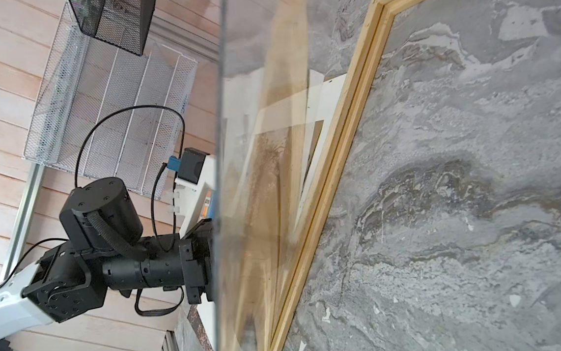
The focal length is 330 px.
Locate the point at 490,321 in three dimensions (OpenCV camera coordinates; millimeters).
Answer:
(113, 76, 198)

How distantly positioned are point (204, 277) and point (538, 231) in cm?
24.7

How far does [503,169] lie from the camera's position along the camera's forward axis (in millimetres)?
223

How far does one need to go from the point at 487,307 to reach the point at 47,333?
0.941 metres

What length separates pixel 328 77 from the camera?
45.9 cm

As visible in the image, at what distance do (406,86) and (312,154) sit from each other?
0.455 ft

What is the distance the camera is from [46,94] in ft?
2.079

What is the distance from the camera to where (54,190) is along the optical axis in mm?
737

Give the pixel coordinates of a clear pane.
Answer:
(247,205)

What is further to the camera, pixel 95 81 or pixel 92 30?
pixel 95 81

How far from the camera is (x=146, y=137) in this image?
726 mm

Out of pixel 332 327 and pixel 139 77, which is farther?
pixel 139 77

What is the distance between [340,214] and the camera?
0.343m

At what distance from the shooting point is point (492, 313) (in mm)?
198

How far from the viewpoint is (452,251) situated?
0.230 metres

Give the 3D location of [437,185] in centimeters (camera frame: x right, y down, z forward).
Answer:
(10.8, 0.8, 25.7)

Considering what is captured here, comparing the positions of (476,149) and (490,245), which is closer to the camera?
(490,245)

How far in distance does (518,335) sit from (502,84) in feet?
0.468
